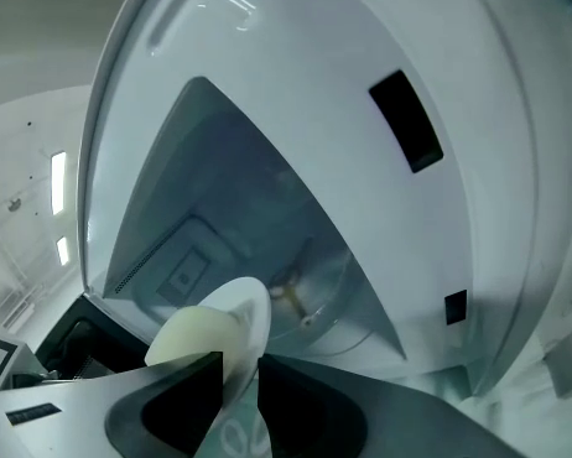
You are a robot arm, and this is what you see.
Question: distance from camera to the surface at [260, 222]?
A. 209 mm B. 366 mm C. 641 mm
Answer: B

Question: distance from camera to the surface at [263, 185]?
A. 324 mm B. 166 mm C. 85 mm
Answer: A

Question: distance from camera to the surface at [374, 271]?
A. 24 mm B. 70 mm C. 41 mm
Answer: B

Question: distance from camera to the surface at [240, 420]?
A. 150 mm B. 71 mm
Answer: A

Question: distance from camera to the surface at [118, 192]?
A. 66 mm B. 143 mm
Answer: A

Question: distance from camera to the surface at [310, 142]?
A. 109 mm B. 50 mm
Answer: B

